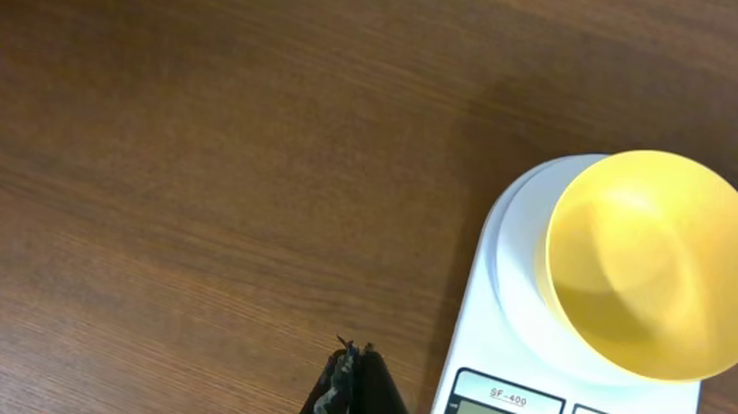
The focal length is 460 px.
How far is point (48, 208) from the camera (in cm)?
32.1
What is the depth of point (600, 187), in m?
0.28
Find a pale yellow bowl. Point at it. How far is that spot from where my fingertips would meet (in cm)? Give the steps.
Where the fingertips would meet: at (360, 375), depth ≈ 9.5 cm
Pale yellow bowl: at (655, 263), depth ≈ 27.8 cm
Forward = object depth − fingertip depth = 27.8 − 9.5 = 18.3 cm
Right of the fingertips ≈ 17.8 cm
Down from the fingertips ≈ -0.3 cm
Total distance = √(forward² + right² + down²) = √(18.3² + 17.8² + (-0.3)²) = 25.5 cm
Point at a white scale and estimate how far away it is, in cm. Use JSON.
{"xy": [539, 404], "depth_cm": 27.9}
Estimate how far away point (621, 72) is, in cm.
35.4
